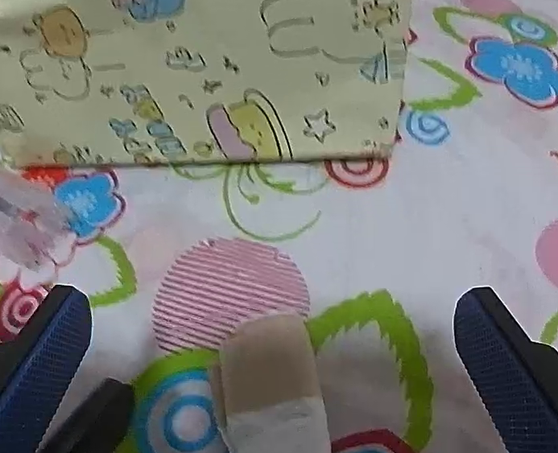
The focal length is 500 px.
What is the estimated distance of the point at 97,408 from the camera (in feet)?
0.34

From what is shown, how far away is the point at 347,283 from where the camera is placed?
187 mm

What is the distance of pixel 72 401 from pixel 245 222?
0.10m

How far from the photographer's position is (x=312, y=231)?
204mm

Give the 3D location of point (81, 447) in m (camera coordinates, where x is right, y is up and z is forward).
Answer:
(-0.041, -0.049, 0.093)

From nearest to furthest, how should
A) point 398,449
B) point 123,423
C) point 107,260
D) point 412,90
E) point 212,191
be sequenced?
1. point 123,423
2. point 398,449
3. point 107,260
4. point 212,191
5. point 412,90

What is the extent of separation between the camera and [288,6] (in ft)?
0.54

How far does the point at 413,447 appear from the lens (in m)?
0.14

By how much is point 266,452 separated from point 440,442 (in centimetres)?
5.6

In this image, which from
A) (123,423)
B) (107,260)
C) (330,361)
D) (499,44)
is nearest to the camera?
(123,423)

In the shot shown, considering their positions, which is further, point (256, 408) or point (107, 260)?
point (107, 260)

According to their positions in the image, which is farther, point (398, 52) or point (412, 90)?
point (412, 90)

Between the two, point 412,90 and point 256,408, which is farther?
point 412,90

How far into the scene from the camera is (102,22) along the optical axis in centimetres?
16.7

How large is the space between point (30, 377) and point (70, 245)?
0.13m

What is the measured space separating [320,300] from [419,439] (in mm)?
64

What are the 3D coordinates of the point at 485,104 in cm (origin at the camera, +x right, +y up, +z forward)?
(11.7, 6.6, 25.6)

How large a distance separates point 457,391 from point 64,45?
0.20 meters

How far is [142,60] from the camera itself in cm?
18.2

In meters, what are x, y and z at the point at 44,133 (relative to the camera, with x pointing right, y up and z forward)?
(-0.108, 0.040, 0.206)

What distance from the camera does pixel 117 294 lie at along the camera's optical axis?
187 millimetres

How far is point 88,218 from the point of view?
8.36 inches

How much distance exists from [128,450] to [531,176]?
20.8cm
